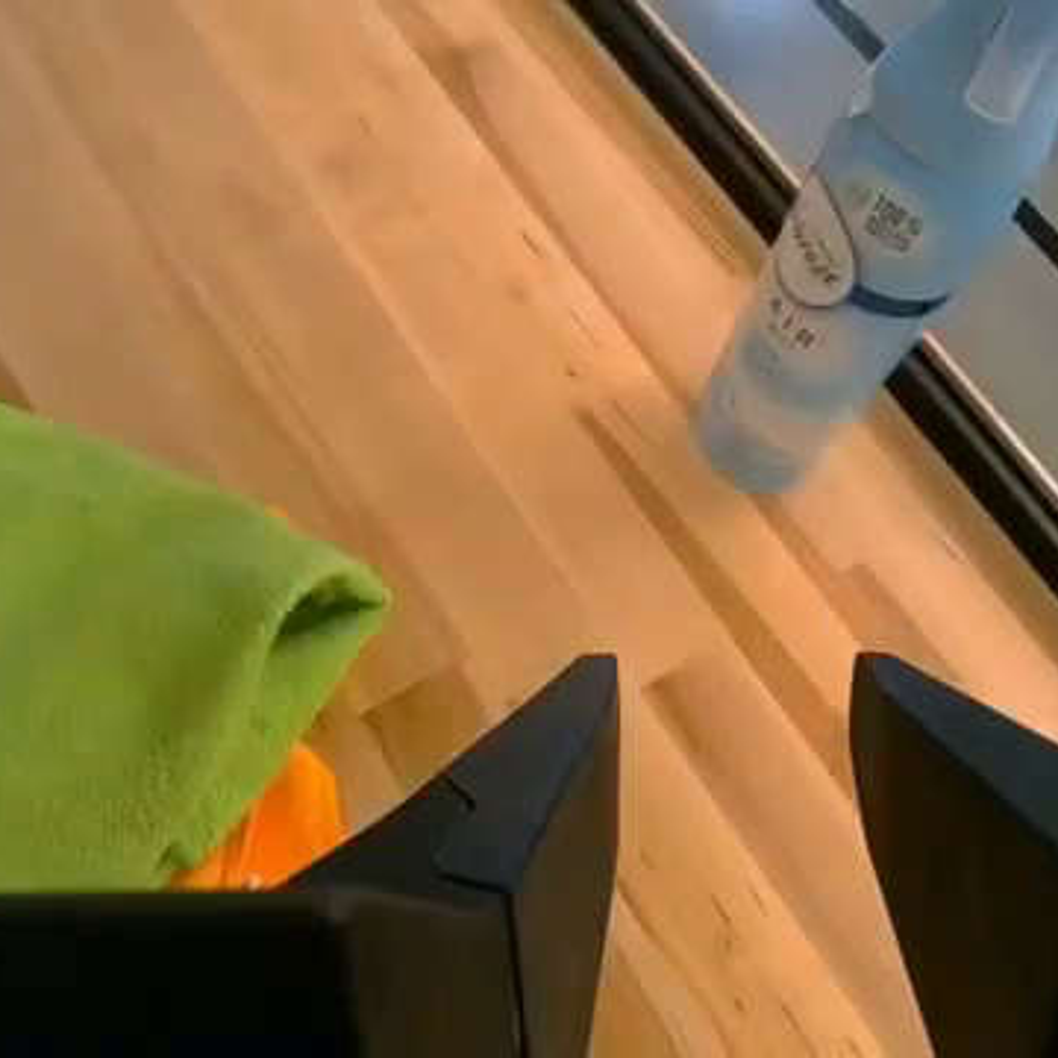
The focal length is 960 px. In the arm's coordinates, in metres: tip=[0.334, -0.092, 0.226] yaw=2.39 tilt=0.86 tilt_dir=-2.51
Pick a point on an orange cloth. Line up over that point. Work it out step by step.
Orange cloth: at (292, 833)
Spot straight below the gripper: (538, 910)
Offset right in the picture ~ -0.079 m
Offset up in the picture ~ 0.018 m
Picture right, in the arm's axes = (cos(yaw), sin(yaw)) = (cos(2.39), sin(2.39)) = (-0.731, 0.683)
Picture up, in the arm's axes = (-sin(yaw), cos(yaw)) = (-0.683, -0.731)
Move = offset right * picture right + offset up * picture up = -0.079 * (-0.731, 0.683) + 0.018 * (-0.683, -0.731) = (0.045, -0.067) m
Goal = tip + move = (0.334, -0.092) + (0.045, -0.067) = (0.379, -0.159) m
Length of the move = sqrt(0.045**2 + (-0.067)**2) = 0.081 m
Lined up before moving (within 0.02 m)? 0.081 >= 0.02, so no
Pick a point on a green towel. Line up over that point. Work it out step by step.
Green towel: at (30, 642)
Spot straight below the gripper: (538, 910)
Offset right in the picture ~ -0.151 m
Offset up in the picture ~ 0.059 m
Picture right, in the arm's axes = (cos(yaw), sin(yaw)) = (cos(2.39), sin(2.39)) = (-0.731, 0.683)
Picture up, in the arm's axes = (-sin(yaw), cos(yaw)) = (-0.683, -0.731)
Move = offset right * picture right + offset up * picture up = -0.151 * (-0.731, 0.683) + 0.059 * (-0.683, -0.731) = (0.070, -0.146) m
Goal = tip + move = (0.334, -0.092) + (0.070, -0.146) = (0.404, -0.238) m
Length of the move = sqrt(0.070**2 + (-0.146)**2) = 0.162 m
Lined up before moving (within 0.02 m)? 0.162 >= 0.02, so no
